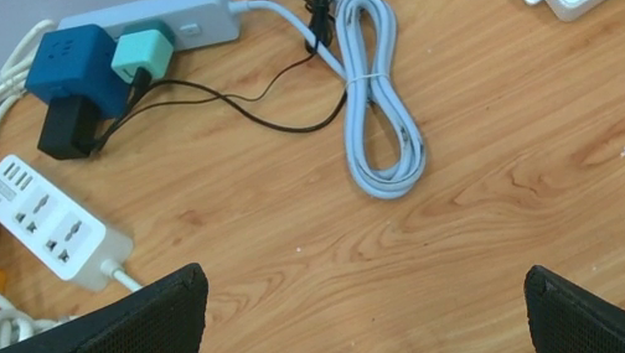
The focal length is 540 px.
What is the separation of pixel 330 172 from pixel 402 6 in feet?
0.52

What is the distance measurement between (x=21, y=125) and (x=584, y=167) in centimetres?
51.7

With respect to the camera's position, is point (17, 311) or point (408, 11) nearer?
point (17, 311)

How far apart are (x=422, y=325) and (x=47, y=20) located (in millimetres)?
473

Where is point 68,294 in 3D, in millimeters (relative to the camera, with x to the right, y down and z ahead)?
(-189, 93, 432)

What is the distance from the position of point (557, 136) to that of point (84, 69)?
37.6 centimetres

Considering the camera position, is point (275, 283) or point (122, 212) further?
point (122, 212)

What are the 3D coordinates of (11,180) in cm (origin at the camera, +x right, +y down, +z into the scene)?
(-25.2, 0.4, 47.6)

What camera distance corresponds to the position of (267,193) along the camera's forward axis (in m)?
0.41

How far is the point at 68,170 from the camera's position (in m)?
0.50

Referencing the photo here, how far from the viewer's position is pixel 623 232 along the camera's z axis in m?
0.29

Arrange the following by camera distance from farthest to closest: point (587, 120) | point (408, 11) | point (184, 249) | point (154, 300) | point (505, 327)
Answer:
1. point (408, 11)
2. point (184, 249)
3. point (587, 120)
4. point (505, 327)
5. point (154, 300)

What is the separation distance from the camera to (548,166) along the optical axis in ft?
1.09

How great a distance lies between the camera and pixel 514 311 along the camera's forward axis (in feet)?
0.98

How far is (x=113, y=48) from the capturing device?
0.50 metres

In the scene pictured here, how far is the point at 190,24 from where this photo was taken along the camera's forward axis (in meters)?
0.48

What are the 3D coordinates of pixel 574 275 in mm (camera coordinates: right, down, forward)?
(152, 57, 295)

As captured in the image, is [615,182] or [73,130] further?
[73,130]

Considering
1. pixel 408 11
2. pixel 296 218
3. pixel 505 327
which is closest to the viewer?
pixel 505 327

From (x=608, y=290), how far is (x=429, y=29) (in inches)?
9.46

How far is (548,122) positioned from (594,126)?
2.9 cm

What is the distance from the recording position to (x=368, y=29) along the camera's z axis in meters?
0.45

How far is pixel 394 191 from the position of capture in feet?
1.14
